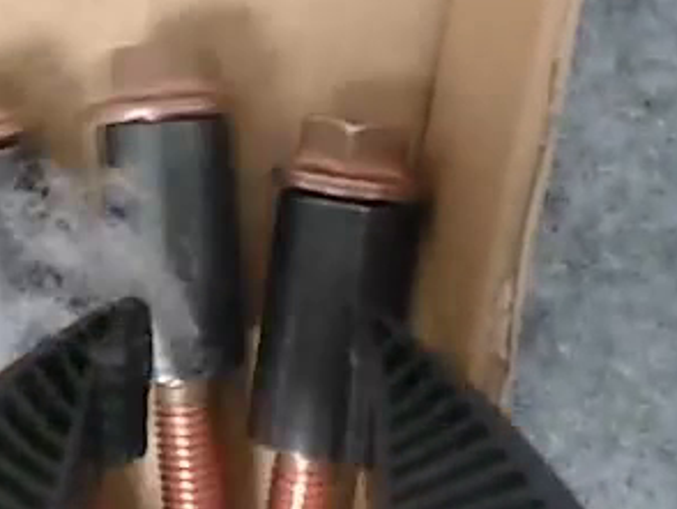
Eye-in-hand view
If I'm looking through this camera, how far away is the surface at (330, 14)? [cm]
14.9 centimetres

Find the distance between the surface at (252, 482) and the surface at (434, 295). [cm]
4.3 centimetres

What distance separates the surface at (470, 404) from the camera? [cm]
11.2 centimetres

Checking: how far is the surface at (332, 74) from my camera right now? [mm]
150 millimetres

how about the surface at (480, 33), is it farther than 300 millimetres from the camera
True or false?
false

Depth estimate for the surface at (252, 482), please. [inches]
6.1 inches

